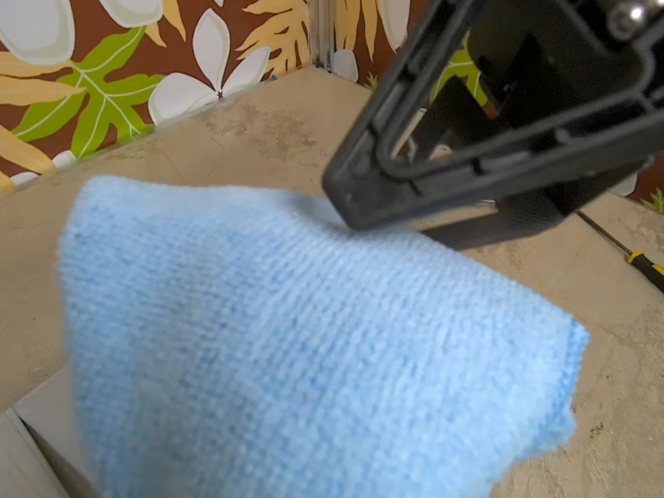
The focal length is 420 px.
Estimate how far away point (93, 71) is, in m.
0.507
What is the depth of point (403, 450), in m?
0.060
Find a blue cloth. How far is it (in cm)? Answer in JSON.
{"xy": [320, 377], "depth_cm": 6.4}
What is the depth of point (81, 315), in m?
0.074
